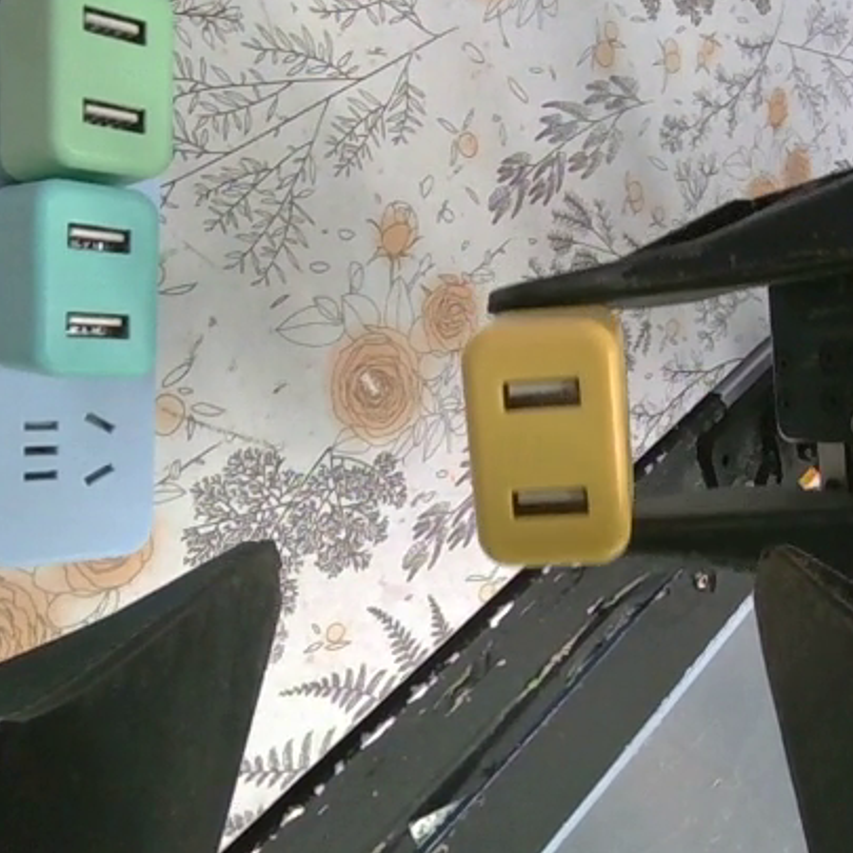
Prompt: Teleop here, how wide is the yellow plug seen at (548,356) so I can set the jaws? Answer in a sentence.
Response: To grasp the yellow plug seen at (548,356), the gripper must open about 1.0 in.

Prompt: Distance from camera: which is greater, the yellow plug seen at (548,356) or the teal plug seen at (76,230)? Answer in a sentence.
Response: From the camera's viewpoint, the farther of the yellow plug seen at (548,356) and the teal plug seen at (76,230) is the teal plug.

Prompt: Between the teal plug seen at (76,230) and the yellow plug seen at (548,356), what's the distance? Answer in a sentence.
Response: Taking depth into account, the teal plug seen at (76,230) and the yellow plug seen at (548,356) are 4.2 in apart.

